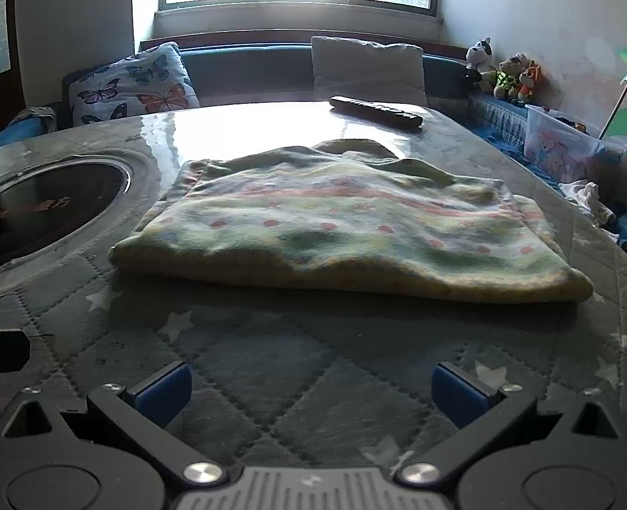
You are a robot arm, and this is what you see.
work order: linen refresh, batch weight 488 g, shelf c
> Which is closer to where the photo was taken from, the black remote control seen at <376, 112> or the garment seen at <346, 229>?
garment
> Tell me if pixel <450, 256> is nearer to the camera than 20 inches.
yes
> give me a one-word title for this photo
laundry
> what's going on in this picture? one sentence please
a gripper with two blue-padded fingers faces a folded, pastel patterned piece of fabric lying on a grey quilted cover with stars, with cushions and plush toys in the background.
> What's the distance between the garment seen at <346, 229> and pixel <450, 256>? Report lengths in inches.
2.7
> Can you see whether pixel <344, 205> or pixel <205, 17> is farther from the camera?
pixel <205, 17>
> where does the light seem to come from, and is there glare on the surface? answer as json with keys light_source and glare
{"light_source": "window at the back", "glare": true}
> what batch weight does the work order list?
the work order lists a batch weight of 488 g.
